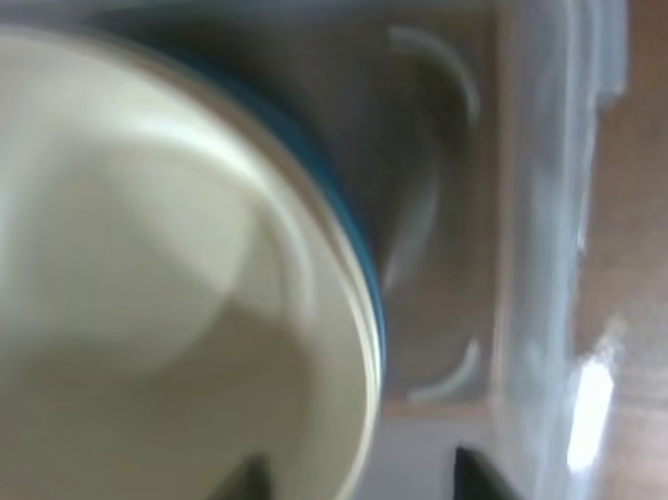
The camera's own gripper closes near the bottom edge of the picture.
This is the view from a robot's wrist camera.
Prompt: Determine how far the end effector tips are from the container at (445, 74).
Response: 140 millimetres.

